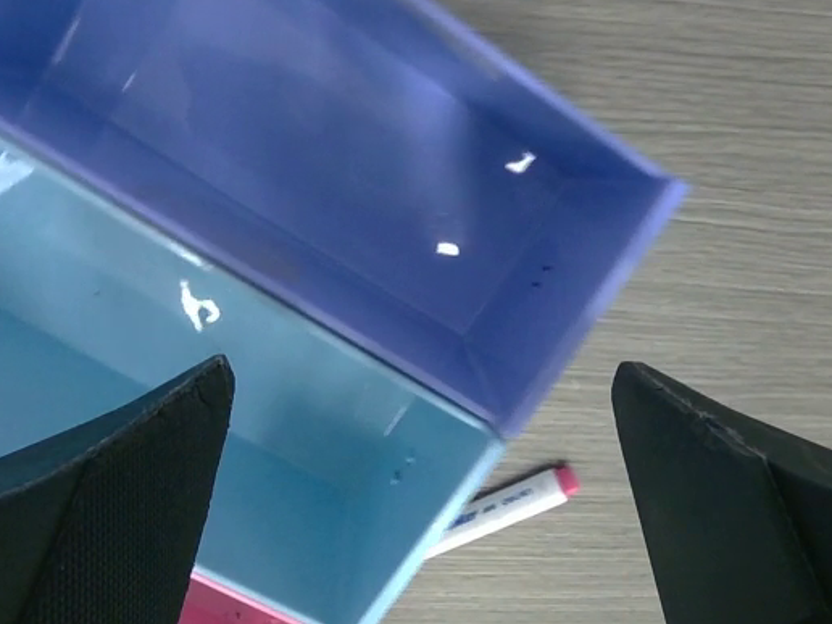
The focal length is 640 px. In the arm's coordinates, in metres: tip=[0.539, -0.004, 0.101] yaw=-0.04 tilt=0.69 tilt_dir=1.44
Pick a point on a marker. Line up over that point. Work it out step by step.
Marker: pixel (547, 489)
Where the gripper would land: (424, 350)
Gap right in the picture ≈ 0.050 m
Gap up in the picture ≈ -0.072 m
Picture right, in the arm's axes = (cos(yaw), sin(yaw)) = (cos(-0.04), sin(-0.04)) = (0.999, -0.040)
Picture up, in the arm's axes = (-sin(yaw), cos(yaw)) = (0.040, 0.999)
Move = gap right × picture right + gap up × picture up = 0.050 × (0.999, -0.040) + (-0.072) × (0.040, 0.999) = (0.047, -0.074) m
New position = tip + move = (0.539, -0.004) + (0.047, -0.074) = (0.586, -0.078) m
Length of the move = √(0.047² + (-0.074)²) = 0.088 m
Already lined up (within 0.02 m)? 0.088 ≥ 0.02, so no
